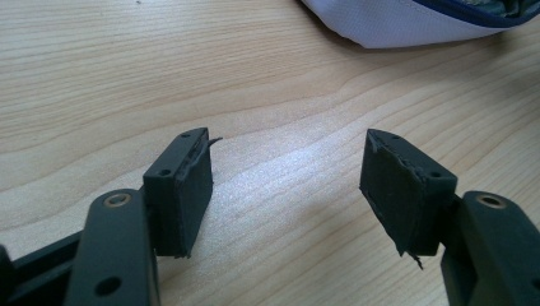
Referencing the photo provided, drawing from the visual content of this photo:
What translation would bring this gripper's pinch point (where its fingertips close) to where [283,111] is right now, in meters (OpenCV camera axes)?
(0.002, -0.015, 0.026)

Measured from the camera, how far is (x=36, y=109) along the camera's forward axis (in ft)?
0.340

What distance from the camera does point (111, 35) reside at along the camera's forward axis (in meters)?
0.129

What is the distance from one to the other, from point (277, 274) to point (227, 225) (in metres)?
0.025

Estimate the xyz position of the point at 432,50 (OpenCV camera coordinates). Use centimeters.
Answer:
(11.7, -7.4, 19.7)

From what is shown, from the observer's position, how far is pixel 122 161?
0.337ft

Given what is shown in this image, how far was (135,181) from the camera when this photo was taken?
10.0 cm

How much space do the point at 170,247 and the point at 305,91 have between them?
0.104 meters

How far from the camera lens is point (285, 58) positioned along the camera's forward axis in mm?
153

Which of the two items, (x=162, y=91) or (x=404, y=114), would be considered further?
(x=404, y=114)

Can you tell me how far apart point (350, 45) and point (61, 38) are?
0.154 meters

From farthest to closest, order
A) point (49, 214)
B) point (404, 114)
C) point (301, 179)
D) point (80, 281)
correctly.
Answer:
point (404, 114)
point (301, 179)
point (49, 214)
point (80, 281)

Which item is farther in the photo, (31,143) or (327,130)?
(327,130)

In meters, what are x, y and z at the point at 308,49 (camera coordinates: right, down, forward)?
(0.023, -0.061, 0.162)

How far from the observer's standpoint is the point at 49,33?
0.397ft

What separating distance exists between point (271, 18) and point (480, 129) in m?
0.144

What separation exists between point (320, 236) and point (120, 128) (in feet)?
0.294

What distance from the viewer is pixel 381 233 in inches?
4.55

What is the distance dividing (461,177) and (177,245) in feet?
0.475

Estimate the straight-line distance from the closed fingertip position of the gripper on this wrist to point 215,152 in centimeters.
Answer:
2.8

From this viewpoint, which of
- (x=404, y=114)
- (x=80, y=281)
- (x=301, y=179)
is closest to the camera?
(x=80, y=281)

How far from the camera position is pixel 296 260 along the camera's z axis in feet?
0.332

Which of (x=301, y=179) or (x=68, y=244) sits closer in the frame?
(x=68, y=244)

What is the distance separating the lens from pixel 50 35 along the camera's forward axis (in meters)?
0.121

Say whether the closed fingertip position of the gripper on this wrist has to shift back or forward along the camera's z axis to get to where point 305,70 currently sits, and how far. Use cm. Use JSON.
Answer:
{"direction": "forward", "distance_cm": 4.5}

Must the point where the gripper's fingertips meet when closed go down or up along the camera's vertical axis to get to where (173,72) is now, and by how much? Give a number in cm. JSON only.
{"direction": "up", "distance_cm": 3.3}

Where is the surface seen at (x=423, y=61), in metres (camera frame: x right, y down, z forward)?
(0.105, -0.062, 0.187)
